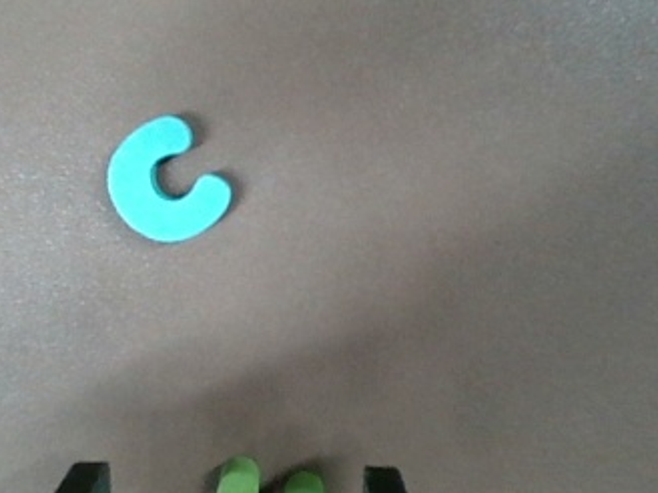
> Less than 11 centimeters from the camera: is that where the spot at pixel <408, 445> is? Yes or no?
no
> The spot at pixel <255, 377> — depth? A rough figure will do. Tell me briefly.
Relative to the camera, the spot at pixel <255, 377> sits at a depth of 17 centimeters.
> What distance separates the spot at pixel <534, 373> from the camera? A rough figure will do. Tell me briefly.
The camera is separated from the spot at pixel <534, 373> by 17 centimeters.
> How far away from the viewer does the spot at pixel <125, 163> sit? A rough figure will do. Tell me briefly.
The z-distance from the camera to the spot at pixel <125, 163> is 16 centimeters.
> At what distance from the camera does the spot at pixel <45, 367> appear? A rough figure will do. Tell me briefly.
In camera coordinates, the spot at pixel <45, 367> has a depth of 17 centimeters.
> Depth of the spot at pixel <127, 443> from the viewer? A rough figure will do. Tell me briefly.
In this image, the depth of the spot at pixel <127, 443> is roughly 17 centimeters.
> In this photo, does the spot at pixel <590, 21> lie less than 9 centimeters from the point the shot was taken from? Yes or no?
no
